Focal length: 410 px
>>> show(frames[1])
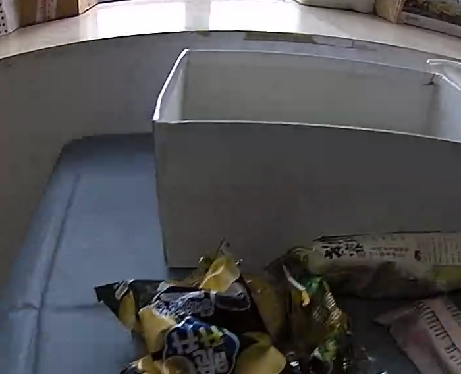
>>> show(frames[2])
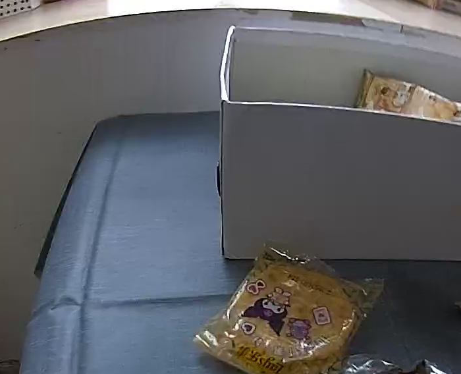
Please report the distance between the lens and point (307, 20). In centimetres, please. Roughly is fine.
45 cm
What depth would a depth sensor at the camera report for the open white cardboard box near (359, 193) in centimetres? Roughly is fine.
25 cm
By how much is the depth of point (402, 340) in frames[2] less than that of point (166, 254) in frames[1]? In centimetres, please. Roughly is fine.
7 cm
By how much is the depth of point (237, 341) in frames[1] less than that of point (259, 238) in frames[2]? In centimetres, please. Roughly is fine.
7 cm
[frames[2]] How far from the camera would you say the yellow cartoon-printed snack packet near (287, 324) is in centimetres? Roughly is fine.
22 cm
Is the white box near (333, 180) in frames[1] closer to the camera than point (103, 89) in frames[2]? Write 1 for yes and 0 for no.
1
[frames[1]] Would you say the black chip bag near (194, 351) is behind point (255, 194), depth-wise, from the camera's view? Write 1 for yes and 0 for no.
0
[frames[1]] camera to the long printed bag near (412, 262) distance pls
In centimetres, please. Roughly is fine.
24 cm
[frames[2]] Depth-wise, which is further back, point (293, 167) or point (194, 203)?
Point (194, 203)
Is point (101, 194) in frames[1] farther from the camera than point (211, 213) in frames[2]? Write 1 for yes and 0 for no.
1
